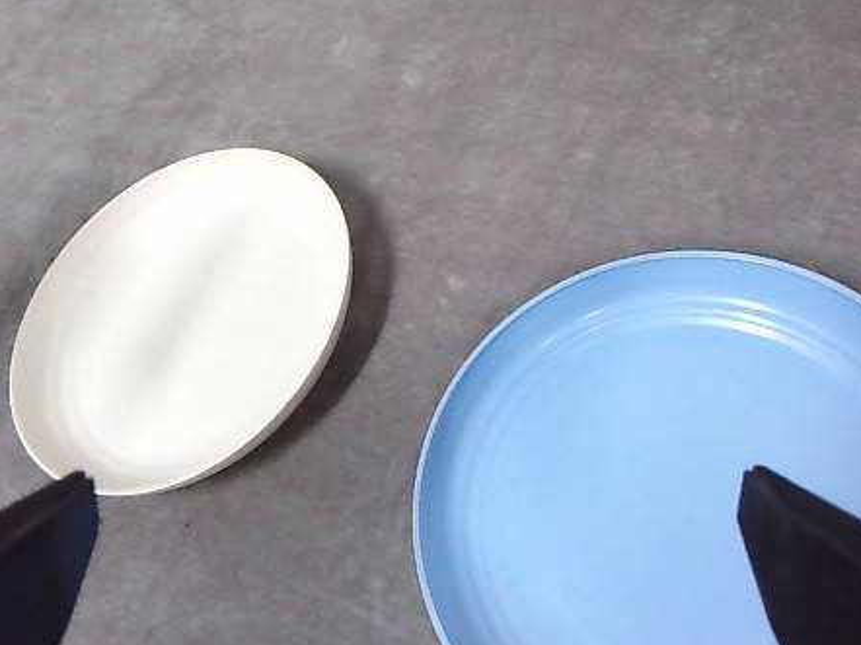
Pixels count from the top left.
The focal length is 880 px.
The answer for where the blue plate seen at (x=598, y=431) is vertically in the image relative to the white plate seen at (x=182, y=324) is down.
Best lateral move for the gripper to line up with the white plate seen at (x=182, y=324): left.
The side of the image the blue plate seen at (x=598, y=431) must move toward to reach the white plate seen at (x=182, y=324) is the left.
